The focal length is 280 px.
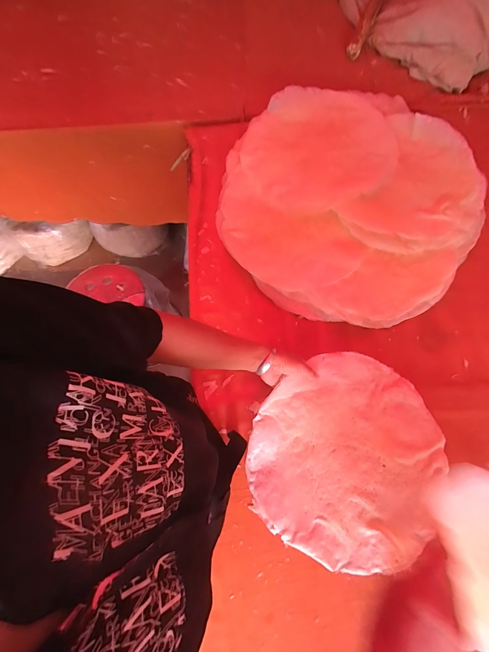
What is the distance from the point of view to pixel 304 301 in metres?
0.589

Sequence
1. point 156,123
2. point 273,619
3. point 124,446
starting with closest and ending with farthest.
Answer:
point 124,446 → point 273,619 → point 156,123

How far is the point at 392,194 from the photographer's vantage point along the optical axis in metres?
0.606

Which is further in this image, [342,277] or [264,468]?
[342,277]

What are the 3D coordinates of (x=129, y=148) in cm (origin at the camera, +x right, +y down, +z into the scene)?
(-33.9, -52.6, 83.3)

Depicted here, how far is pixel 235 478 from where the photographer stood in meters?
0.502

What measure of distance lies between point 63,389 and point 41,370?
0.019 meters

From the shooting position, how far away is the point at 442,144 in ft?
2.065

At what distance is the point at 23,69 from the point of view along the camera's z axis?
0.813 m

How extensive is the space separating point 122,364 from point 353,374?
424mm

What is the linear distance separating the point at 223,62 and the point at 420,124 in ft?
2.003

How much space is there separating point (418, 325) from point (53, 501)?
633 millimetres

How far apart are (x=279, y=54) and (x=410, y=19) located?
38.2 centimetres

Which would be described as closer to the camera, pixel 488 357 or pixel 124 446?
pixel 124 446

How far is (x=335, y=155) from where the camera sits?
628 millimetres

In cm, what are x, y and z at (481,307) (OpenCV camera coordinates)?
(50.1, -3.9, 56.9)

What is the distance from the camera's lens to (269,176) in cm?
64.3

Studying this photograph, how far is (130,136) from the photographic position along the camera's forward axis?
0.798m

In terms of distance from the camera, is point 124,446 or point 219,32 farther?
point 219,32

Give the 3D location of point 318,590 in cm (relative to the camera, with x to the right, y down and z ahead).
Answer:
(12.1, 42.5, 44.8)

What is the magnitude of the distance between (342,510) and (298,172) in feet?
2.244

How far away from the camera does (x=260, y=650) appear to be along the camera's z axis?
1.423 feet

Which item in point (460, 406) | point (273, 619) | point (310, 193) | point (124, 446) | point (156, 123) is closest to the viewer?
point (124, 446)
